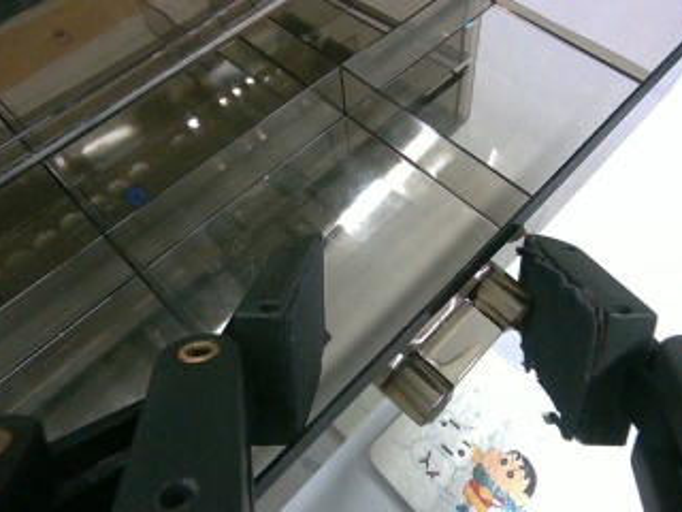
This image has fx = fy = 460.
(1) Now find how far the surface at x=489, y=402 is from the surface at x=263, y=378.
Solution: 0.105 m
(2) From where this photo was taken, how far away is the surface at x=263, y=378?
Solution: 0.075 m
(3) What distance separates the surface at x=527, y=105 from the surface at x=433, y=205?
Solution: 0.075 m
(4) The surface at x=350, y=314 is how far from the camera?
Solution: 0.181 m
